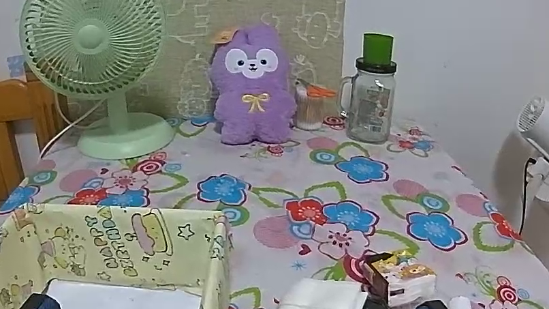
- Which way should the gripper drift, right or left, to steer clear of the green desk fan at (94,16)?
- right
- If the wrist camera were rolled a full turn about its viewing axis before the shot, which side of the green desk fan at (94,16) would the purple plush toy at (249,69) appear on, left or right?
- right
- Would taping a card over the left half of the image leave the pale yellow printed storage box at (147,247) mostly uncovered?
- no
